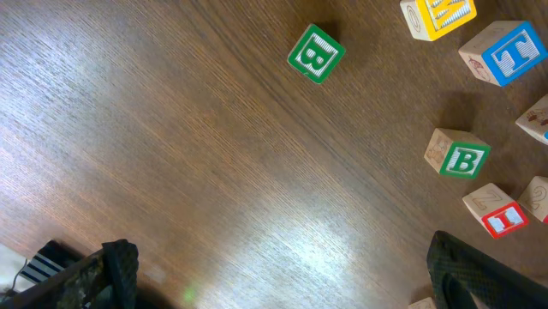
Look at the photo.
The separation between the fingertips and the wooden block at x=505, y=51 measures 20.2 cm.
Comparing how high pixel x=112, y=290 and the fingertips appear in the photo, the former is lower.
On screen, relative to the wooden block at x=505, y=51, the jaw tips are lower.
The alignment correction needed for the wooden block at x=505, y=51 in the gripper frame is 15.2 cm right and 5.4 cm up.
